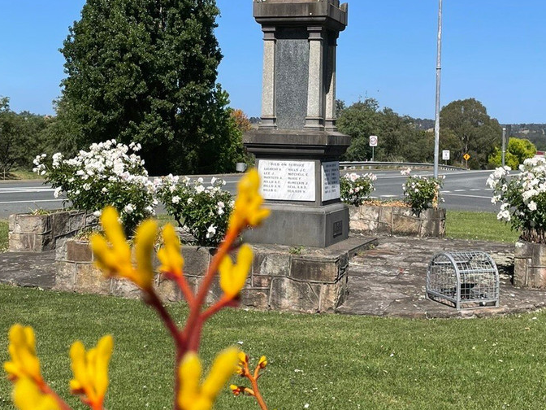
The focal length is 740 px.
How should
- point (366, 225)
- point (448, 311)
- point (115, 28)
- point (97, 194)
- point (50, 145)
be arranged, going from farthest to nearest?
1. point (50, 145)
2. point (115, 28)
3. point (366, 225)
4. point (97, 194)
5. point (448, 311)

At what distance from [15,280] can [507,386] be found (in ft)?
21.5

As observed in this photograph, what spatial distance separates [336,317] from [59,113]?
1533 inches

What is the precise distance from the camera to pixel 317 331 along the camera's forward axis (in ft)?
24.0

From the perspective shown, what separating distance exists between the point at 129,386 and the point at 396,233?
9983mm

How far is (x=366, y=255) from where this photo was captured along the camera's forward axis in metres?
12.1

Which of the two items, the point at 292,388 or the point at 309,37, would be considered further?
the point at 309,37

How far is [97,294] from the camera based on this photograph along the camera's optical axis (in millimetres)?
8947

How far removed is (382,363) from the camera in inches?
246

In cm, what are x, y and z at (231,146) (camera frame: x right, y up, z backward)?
(-242, 337, -4247)

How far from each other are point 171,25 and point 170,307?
27.1 m

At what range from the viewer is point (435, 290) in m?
8.87

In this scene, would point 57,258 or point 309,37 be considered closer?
point 57,258

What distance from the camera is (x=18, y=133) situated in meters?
50.9

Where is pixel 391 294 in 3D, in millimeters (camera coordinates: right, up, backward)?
(1467, -1101, -9159)

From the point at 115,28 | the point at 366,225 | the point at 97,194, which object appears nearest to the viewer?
the point at 97,194

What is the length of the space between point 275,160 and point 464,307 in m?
3.95

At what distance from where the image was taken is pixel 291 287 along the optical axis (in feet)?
27.3

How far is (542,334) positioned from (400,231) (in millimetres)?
7694

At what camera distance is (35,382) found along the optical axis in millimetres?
719

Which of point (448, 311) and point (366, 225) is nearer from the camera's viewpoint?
point (448, 311)

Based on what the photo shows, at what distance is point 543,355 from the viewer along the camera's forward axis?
6.49 metres

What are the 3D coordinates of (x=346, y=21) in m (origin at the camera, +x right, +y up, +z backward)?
(1.19, 2.96, -11.73)
